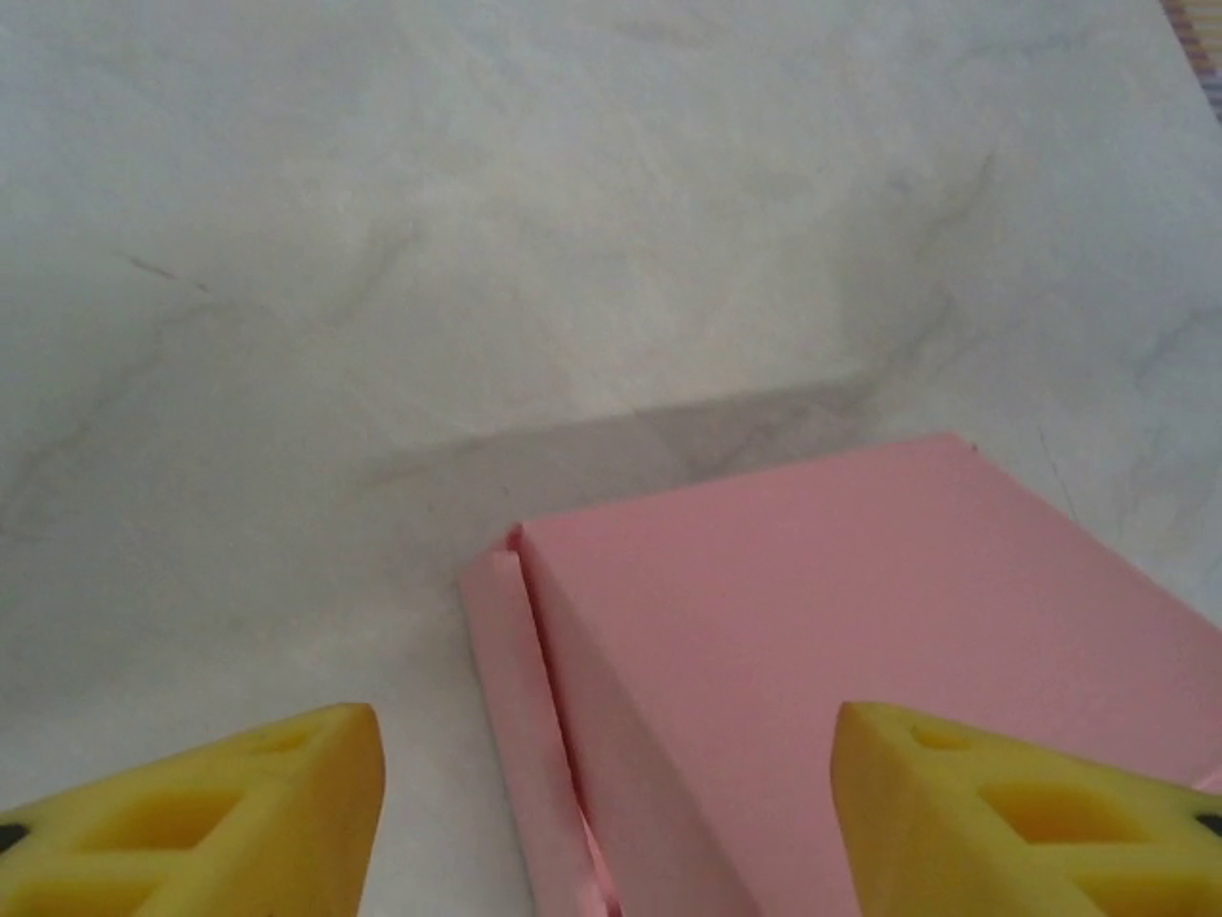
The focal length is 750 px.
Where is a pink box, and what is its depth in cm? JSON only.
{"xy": [673, 640], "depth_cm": 14.2}
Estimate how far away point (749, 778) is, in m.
0.12
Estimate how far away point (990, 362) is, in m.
0.31
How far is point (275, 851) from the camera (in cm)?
6.5
